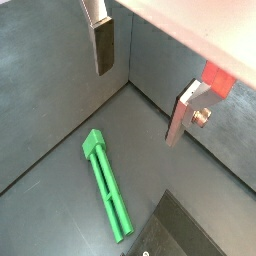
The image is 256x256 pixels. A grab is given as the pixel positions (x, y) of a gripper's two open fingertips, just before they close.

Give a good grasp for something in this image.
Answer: [[93, 193], [119, 176]]

